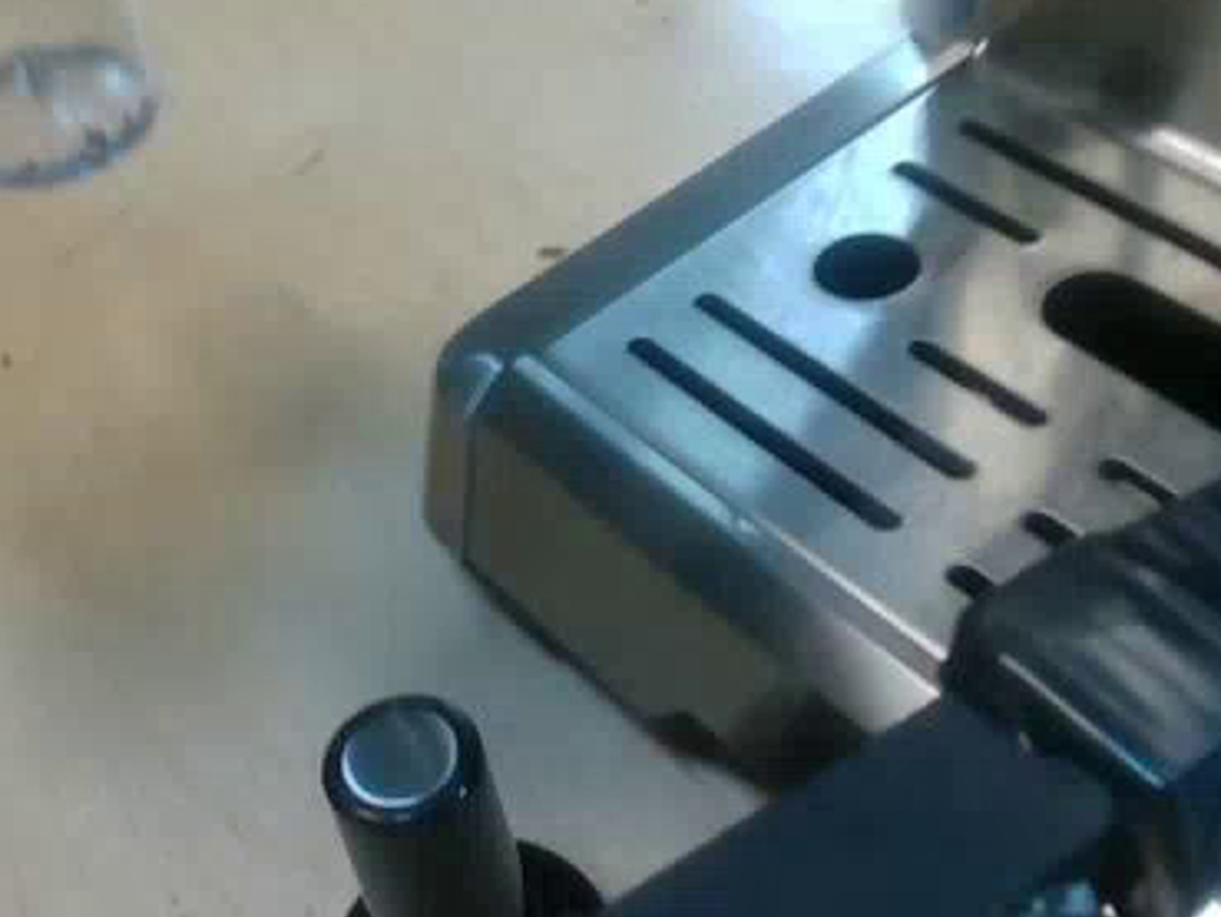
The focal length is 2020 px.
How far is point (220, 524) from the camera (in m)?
0.441
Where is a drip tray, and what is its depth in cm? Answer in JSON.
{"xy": [941, 332], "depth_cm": 34.8}
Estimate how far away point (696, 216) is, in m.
0.386
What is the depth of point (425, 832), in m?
0.295
